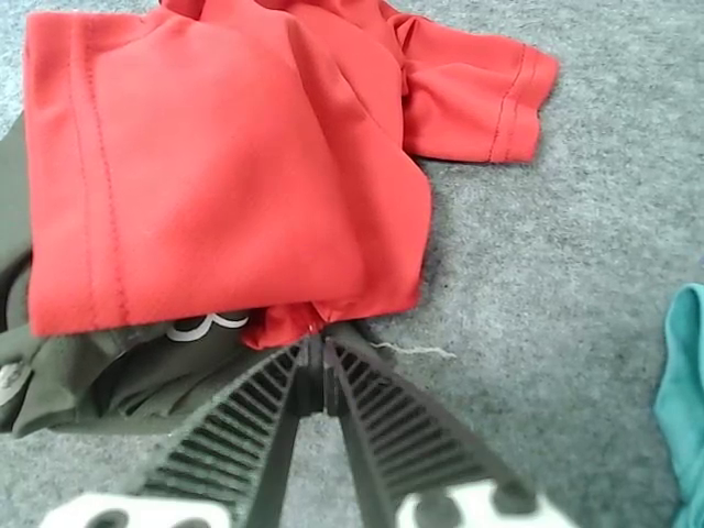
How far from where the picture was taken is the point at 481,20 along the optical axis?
0.274 meters

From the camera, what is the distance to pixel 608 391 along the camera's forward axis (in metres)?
0.180

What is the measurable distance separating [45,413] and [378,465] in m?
0.109

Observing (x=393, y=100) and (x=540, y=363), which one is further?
(x=393, y=100)

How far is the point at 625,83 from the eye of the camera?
24.5 centimetres

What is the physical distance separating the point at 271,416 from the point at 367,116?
0.440 ft

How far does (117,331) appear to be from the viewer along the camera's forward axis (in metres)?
0.115

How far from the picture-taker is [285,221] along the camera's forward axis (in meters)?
0.134

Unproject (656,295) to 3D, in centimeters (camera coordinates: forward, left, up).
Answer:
(19.5, -11.9, -1.2)

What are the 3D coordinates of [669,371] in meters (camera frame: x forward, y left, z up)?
(0.178, -0.114, -0.038)

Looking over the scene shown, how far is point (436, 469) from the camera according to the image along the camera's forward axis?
83mm

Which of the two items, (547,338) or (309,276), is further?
(547,338)

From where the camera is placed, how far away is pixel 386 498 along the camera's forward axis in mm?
77

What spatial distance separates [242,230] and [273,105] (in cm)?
4.3

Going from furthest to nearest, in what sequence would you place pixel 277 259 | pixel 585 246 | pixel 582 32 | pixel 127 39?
pixel 582 32 → pixel 585 246 → pixel 127 39 → pixel 277 259

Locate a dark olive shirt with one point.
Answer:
[99, 380]

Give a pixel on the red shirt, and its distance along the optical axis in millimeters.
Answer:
[220, 176], 128 millimeters

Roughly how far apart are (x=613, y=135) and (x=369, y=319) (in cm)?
14.5

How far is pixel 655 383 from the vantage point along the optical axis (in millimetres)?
180
